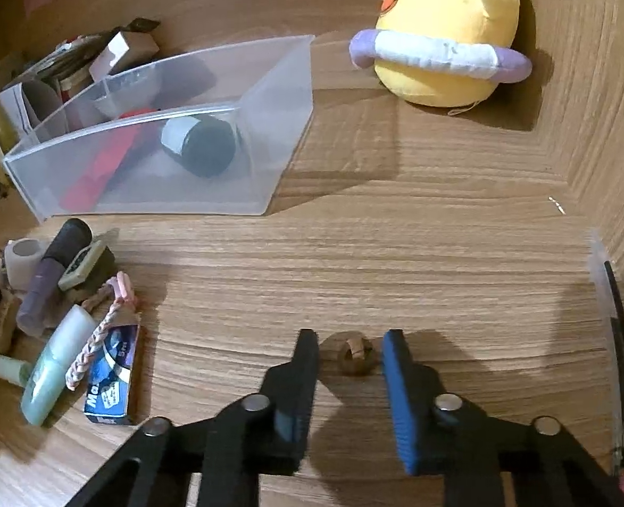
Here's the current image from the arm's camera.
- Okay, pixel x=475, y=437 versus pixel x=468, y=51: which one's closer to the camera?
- Pixel x=475, y=437
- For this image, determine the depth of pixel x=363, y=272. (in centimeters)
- 15.6 cm
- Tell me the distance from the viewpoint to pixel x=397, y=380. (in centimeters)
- 8.8 cm
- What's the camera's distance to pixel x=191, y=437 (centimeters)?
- 6.9 cm
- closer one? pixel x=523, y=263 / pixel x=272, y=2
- Pixel x=523, y=263
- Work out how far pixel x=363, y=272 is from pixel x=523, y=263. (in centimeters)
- 8.6 cm
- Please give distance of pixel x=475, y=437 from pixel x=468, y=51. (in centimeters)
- 22.5 cm
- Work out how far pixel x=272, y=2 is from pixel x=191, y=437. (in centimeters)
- 42.3 cm
